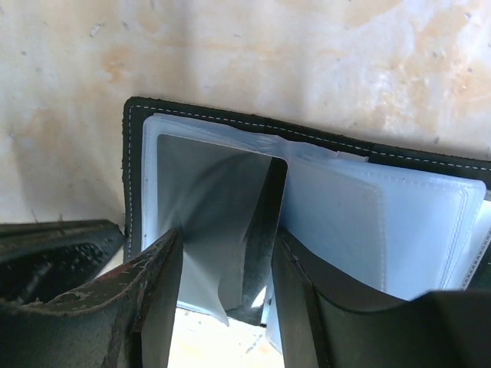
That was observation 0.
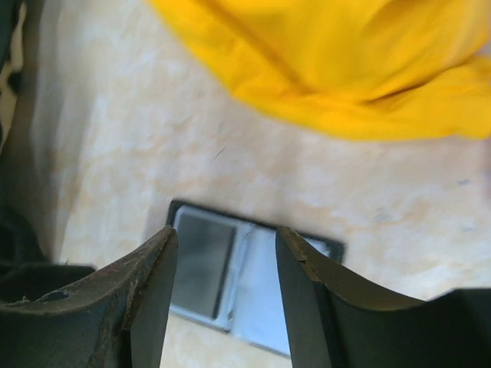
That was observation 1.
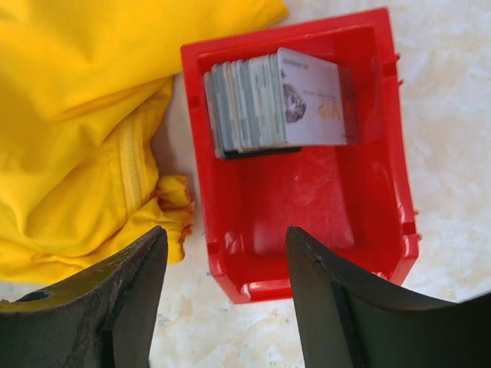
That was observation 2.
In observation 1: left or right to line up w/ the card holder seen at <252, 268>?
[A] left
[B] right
B
